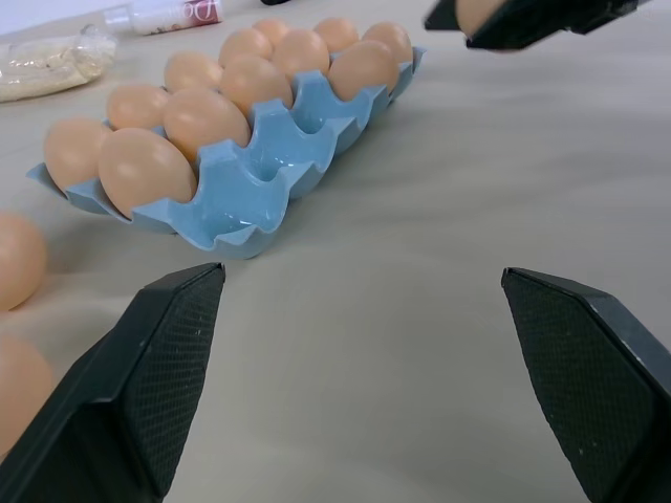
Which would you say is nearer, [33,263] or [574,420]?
[574,420]

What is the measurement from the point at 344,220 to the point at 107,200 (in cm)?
11.3

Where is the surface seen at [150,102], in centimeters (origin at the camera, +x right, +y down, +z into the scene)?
(-10.3, -8.4, 22.9)

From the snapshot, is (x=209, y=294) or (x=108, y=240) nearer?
(x=209, y=294)

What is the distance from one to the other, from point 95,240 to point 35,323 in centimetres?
5.5

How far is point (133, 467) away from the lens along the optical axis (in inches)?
2.38

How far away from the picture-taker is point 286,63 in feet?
0.919

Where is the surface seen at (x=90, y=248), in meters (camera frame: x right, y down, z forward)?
(-0.125, -0.002, 0.211)

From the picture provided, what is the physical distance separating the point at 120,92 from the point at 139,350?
0.218 meters

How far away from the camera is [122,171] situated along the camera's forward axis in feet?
0.601

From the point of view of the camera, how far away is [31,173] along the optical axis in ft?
0.684

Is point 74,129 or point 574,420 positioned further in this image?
point 74,129

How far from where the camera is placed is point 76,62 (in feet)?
1.292

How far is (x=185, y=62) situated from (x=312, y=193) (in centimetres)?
12.5

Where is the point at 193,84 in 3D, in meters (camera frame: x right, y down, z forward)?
(-0.089, -0.107, 0.260)

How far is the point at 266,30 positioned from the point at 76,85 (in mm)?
233

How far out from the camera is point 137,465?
60 mm

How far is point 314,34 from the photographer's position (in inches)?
10.96

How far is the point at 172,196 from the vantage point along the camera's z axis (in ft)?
0.606

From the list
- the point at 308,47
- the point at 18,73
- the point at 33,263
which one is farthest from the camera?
the point at 18,73

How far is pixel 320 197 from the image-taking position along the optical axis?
0.227 m

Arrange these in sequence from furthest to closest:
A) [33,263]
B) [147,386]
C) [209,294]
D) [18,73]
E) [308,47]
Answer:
[18,73] → [308,47] → [33,263] → [209,294] → [147,386]

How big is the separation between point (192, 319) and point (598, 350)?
72 millimetres
